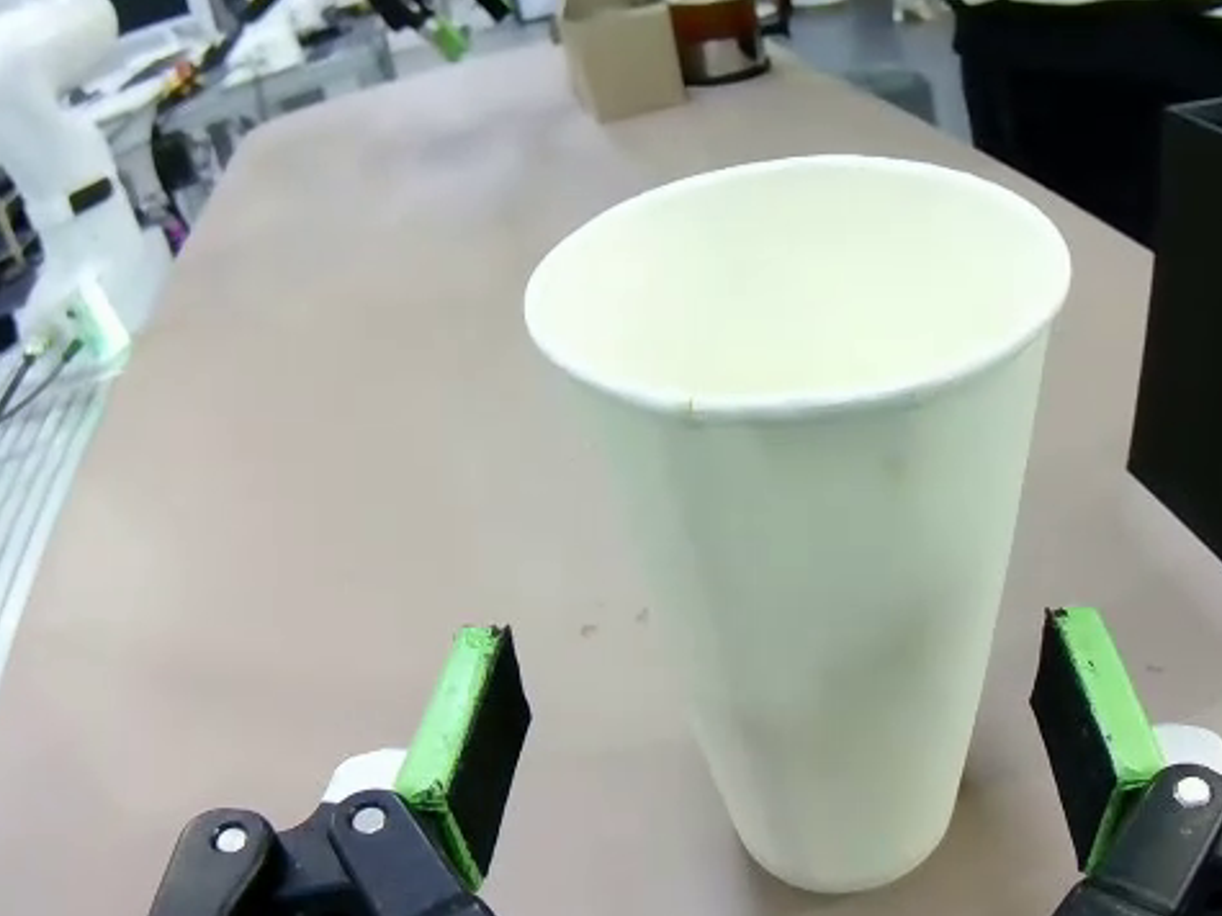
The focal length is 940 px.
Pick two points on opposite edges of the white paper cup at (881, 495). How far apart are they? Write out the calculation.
True size ≈ 12.6 cm
Edges: (746, 164), (974, 722)
Apparent size = √((974 − 746)² + (722 − 164)²) = 603 px
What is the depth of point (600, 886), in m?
0.23
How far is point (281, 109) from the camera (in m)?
2.15
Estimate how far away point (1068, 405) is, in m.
0.37
